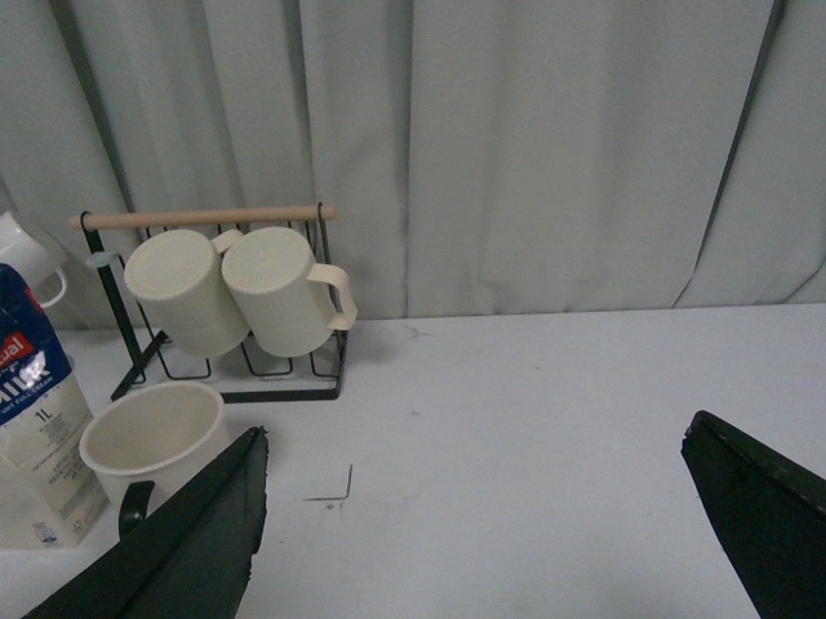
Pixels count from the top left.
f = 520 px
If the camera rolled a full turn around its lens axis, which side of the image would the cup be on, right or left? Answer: left
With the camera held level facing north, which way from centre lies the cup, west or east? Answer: west
